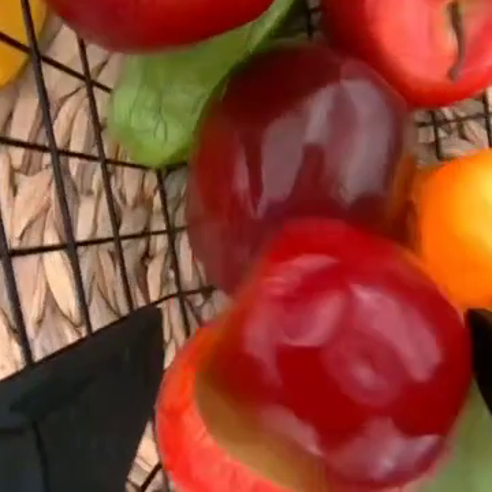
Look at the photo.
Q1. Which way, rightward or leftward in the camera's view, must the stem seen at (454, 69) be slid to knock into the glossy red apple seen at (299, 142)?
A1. Leftward

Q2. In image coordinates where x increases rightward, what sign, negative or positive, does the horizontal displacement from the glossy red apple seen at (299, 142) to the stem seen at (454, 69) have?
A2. Positive

